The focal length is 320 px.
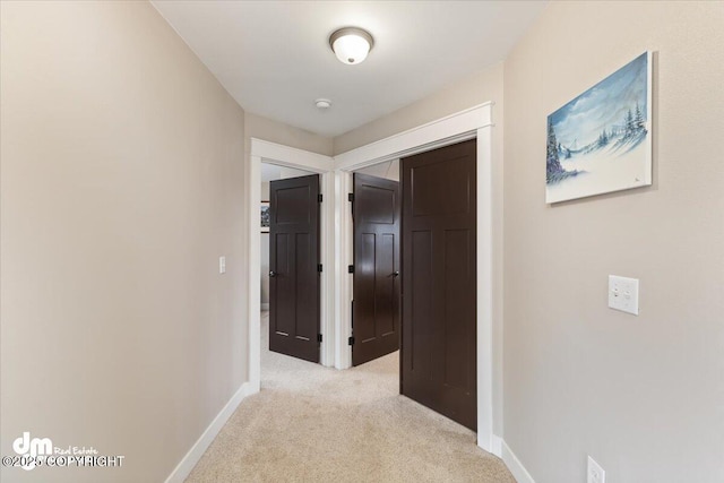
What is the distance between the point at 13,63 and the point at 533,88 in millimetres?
2023

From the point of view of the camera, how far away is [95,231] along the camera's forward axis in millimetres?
1166

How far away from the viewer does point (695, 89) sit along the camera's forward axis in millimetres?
852

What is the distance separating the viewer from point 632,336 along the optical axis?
1.04 m

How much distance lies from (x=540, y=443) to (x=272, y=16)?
8.16ft

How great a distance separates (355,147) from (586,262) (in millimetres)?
2364

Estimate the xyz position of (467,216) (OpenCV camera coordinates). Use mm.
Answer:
(749, -176, 2246)

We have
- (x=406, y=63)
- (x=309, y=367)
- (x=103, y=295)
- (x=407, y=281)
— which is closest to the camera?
(x=103, y=295)

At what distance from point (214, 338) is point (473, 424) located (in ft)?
6.23

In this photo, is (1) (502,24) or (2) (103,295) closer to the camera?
(2) (103,295)

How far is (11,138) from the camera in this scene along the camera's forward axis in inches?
34.3

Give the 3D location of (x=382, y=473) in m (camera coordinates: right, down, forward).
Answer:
(0.12, 1.33, 1.82)

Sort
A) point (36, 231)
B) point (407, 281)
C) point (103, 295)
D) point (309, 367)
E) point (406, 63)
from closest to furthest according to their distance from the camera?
point (36, 231) < point (103, 295) < point (406, 63) < point (407, 281) < point (309, 367)

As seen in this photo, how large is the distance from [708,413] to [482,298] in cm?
126

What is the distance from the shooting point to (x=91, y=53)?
3.75ft

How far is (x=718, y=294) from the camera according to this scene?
803mm

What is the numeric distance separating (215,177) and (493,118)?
1.89 metres

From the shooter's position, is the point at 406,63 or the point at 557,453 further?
the point at 406,63

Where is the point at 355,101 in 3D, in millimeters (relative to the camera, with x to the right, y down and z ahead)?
(-50, -1129, 2553)

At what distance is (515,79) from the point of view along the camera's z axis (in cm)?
183

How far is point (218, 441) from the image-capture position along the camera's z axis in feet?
6.89

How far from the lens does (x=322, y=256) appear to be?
3.44m

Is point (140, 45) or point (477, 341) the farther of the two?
point (477, 341)
